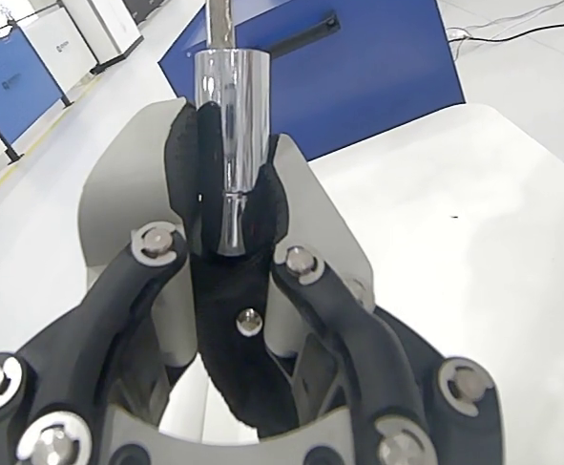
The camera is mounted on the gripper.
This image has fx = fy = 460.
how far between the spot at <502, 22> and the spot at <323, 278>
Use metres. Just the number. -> 2.57
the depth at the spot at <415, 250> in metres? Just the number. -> 0.47
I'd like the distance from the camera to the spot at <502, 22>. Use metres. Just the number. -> 2.18
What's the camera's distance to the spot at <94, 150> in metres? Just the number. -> 3.22
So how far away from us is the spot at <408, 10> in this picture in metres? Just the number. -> 0.61
